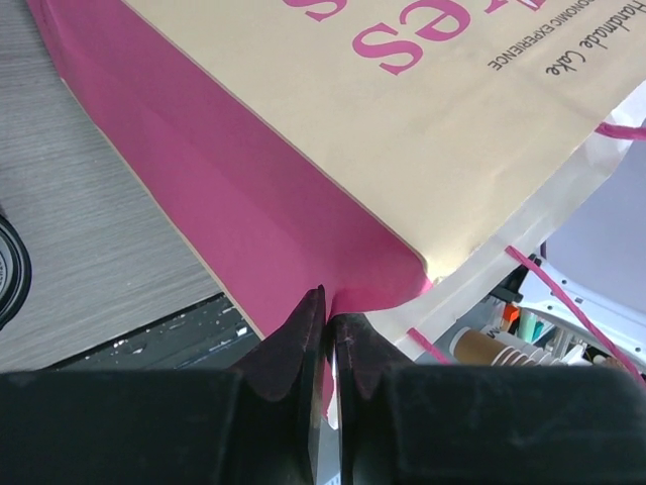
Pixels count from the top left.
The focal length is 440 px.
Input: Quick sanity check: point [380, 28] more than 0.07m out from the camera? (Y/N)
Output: Y.
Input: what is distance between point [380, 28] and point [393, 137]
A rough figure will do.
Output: About 0.04m.
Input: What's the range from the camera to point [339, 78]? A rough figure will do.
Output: About 0.12m.
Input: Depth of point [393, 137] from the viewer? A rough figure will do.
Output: About 0.11m.
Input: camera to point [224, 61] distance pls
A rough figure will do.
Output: About 0.13m.
